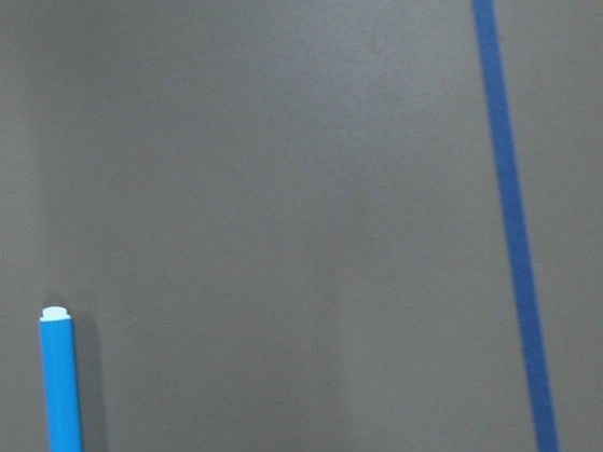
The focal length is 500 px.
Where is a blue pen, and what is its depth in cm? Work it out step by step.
Location: (55, 320)
Endpoints: (46, 413), (77, 411)
Size in pixels = sqrt((77 - 46)^2 + (413 - 411)^2) = 31 px
Actual size ≈ 1.5 cm
Distance = focal length * actual size / size in pixels = 500 * 1.5 / 31 = 24.2 cm
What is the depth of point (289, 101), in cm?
25.7
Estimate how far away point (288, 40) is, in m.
0.259
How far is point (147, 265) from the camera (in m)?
0.260
